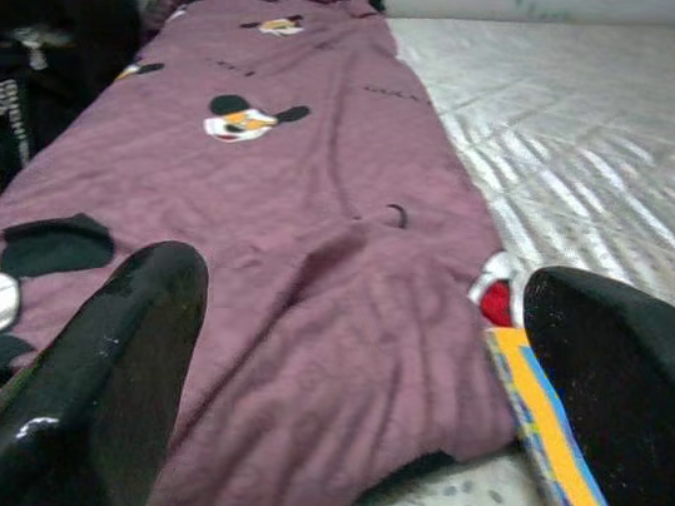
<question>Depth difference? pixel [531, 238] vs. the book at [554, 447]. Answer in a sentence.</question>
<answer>The range offset of pixel [531, 238] beyond the book at [554, 447] is 8.2 inches.</answer>
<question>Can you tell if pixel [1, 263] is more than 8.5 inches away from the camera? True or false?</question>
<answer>true</answer>
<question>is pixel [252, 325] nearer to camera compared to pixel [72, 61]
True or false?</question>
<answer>true</answer>
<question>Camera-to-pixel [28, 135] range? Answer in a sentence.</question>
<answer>Seen from the camera, pixel [28, 135] lies at a depth of 40.7 inches.</answer>
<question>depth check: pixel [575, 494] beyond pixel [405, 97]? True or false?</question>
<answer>false</answer>
